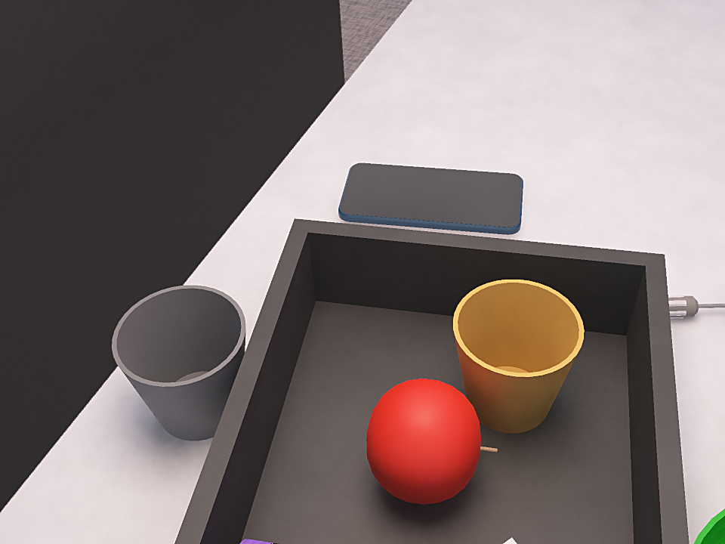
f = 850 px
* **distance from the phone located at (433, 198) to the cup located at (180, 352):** 260 millimetres.
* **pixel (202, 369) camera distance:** 610 millimetres.
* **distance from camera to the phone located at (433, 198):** 730 millimetres.
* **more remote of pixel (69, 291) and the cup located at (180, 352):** Pixel (69, 291).
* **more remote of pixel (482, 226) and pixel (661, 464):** Pixel (482, 226).
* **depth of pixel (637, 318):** 581 millimetres.
